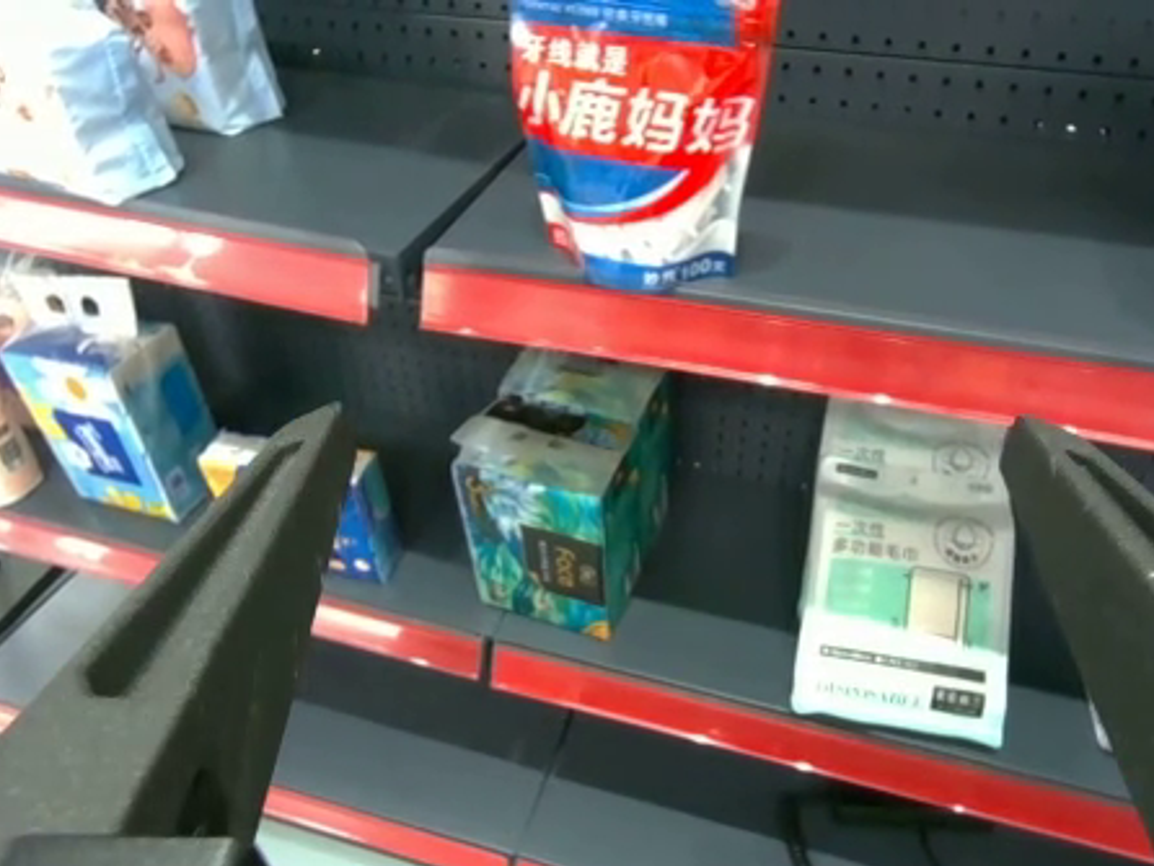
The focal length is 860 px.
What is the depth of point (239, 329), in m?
0.871
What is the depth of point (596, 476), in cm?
65.8
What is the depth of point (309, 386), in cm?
89.7
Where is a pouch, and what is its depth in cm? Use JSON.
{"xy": [642, 130], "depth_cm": 43.6}
